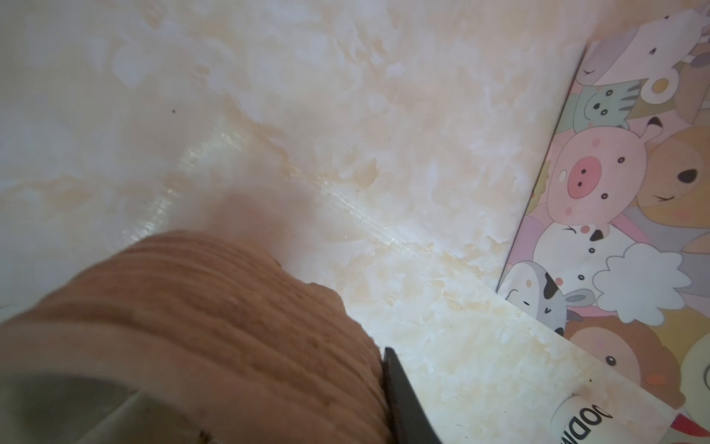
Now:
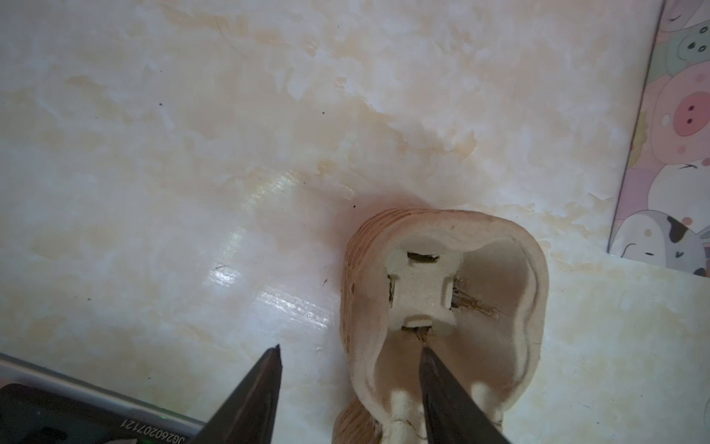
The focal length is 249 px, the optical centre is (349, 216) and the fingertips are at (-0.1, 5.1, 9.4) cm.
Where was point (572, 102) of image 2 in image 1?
[484, 141]
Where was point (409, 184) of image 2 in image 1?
[293, 214]
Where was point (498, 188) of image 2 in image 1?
[397, 225]
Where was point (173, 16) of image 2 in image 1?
out of view
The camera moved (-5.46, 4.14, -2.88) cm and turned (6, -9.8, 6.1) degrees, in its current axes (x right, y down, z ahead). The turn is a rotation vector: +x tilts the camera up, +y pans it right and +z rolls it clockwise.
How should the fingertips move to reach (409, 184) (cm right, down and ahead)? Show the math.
In image 1: (293, 214)
Lens distortion: small
Corrected for the turn = (293, 214) rotated by (-6, 9.8, -6.1) degrees = (338, 244)
Shift in x = 338 - 409 = -71 px
Pixels from centre = 338 - 349 = -11 px
Depth = (focal length * move right - pixels from centre * move ahead) / shift = (249 * (-5.46) - (-11) * (-2.88)) / (-71) = (-1359.54 - 31.68) / (-71) = -1391.22 / (-71) = 19.6 cm
Right of the camera = (x - centre x) * depth / focal length = (409 - 349) * 19.6 / 249 = 4.7 cm
Down from the camera = (y - centre y) * depth / focal length = (184 - 216) * 19.6 / 249 = -2.5 cm
From the fingertips = (right, down, depth) - fingertips = (4.7, -2.5, 19.6) - (-0.1, 5.1, 9.4) = (4.8, -7.6, 10.2) cm
Would closing now pinch that exact spot? no
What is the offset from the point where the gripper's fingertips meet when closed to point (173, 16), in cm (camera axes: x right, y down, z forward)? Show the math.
In image 1: out of view, so can't triangulate
Depth: about 15.9 cm
Right of the camera: about -11.3 cm
Down from the camera: about -12.0 cm
From the fingertips = (right, down, depth) - fingertips = (-11.3, -12.0, 15.9) - (-0.1, 5.1, 9.4) = (-11.2, -17.1, 6.5) cm
Would closing now pinch that exact spot? no
